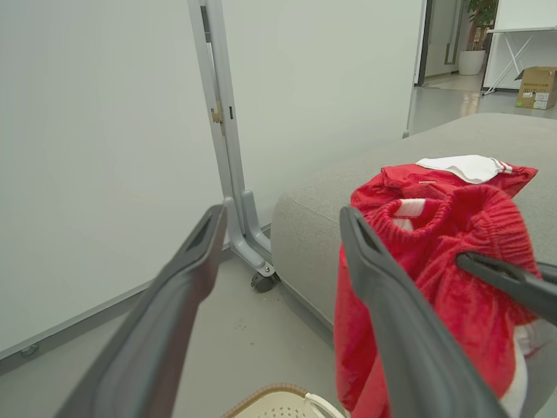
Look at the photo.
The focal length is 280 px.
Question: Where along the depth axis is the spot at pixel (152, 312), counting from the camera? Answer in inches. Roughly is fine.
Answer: Approx. 3 inches

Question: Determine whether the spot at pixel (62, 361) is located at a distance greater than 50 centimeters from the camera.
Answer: Yes

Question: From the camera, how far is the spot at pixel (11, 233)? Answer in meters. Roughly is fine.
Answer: Approx. 0.58 meters

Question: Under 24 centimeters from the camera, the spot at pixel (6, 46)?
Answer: No

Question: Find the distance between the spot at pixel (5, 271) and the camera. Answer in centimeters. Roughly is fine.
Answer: Approx. 59 centimeters

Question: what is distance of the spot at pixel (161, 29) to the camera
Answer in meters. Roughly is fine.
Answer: Approx. 0.64 meters

